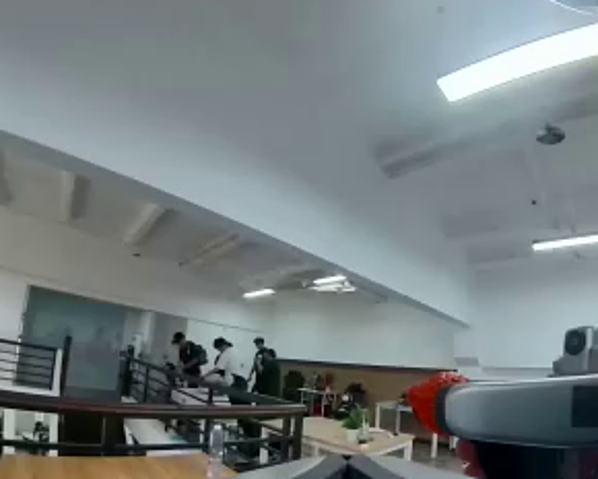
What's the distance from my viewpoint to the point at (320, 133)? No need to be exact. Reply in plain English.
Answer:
The camera is separated from the point at (320, 133) by 2.6 m.
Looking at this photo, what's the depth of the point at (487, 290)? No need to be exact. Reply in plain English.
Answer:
From where the picture was taken, the point at (487, 290) is about 4.0 m away.
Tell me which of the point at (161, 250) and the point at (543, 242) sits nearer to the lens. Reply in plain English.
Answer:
Looking at the point at (161, 250) and the point at (543, 242), the camera sits closer to the point at (543, 242).
